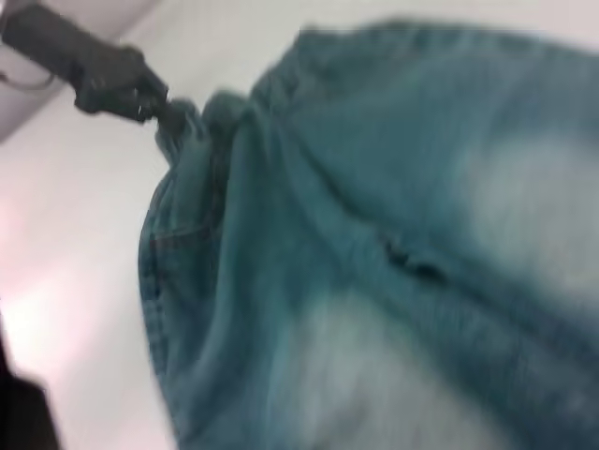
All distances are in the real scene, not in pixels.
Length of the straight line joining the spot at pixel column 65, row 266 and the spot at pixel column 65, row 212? 77 mm
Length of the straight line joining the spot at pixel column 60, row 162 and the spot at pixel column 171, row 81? 157 mm
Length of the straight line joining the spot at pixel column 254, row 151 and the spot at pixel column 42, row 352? 236 mm
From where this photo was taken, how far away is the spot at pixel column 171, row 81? 628 mm
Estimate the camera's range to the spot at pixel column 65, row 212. 579 mm
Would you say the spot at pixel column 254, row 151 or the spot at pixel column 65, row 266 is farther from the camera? The spot at pixel column 65, row 266
